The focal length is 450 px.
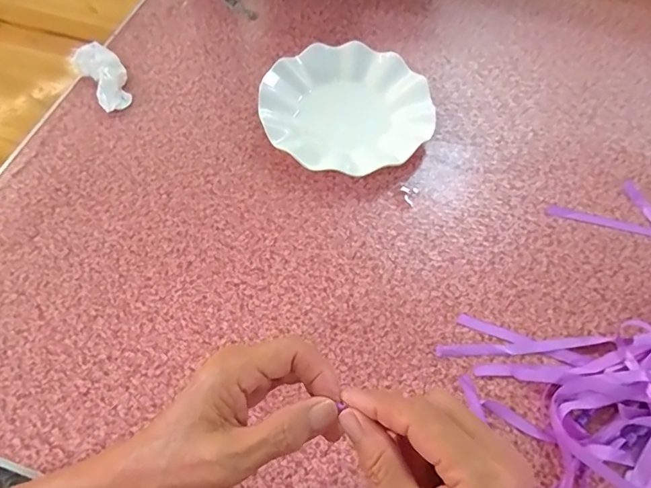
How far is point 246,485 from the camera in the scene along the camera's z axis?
33.1 cm

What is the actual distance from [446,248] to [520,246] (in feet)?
0.238

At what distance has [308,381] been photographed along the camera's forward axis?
0.838 ft

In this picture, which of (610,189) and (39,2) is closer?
(610,189)

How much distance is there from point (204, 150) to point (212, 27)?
7.42 inches

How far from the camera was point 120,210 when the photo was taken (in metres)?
0.440

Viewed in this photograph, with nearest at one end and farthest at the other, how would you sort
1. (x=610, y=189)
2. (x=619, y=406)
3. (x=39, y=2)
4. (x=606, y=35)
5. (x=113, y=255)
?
(x=619, y=406), (x=113, y=255), (x=610, y=189), (x=606, y=35), (x=39, y=2)

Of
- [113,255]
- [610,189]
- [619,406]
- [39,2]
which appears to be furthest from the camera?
[39,2]

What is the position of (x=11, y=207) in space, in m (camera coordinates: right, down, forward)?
(-0.302, -0.035, 0.434)

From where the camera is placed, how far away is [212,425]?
0.237 m

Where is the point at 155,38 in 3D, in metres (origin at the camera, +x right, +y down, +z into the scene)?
(-0.208, -0.251, 0.551)

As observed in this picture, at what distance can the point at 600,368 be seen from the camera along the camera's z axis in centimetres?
37.1

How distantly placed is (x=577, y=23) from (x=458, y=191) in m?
0.328

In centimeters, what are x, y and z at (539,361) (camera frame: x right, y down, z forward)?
(18.1, 9.9, 38.1)

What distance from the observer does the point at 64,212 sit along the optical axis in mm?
435

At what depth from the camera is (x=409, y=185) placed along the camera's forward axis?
0.463 metres

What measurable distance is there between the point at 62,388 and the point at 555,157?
0.520 m

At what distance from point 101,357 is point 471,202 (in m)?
0.369

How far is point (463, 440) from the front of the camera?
0.692 feet

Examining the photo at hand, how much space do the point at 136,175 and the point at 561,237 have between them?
0.428 metres

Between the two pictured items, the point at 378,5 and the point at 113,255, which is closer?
the point at 113,255

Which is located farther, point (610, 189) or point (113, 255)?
point (610, 189)

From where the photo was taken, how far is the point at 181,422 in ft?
0.793
